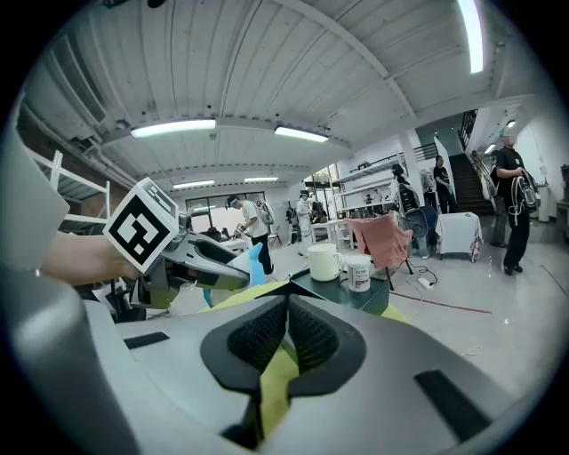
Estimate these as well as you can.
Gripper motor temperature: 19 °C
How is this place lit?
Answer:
By bright ceiling tube lights
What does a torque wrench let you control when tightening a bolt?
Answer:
How much turning force is applied
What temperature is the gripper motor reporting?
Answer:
The gripper motor is reporting 19 °C.
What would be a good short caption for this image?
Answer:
Gripper's-eye view of a busy workshop
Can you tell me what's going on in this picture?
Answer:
A wide-angle view past dark gripper jaws shows a white workshop-like room with several people standing around, a table holding a mug and a white container, and a cube with a black-and-white marker on the left.
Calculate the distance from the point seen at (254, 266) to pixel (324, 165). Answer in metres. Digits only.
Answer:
4.9
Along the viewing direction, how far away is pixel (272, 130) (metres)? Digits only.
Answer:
2.2
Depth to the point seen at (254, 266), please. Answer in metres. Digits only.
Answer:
0.2
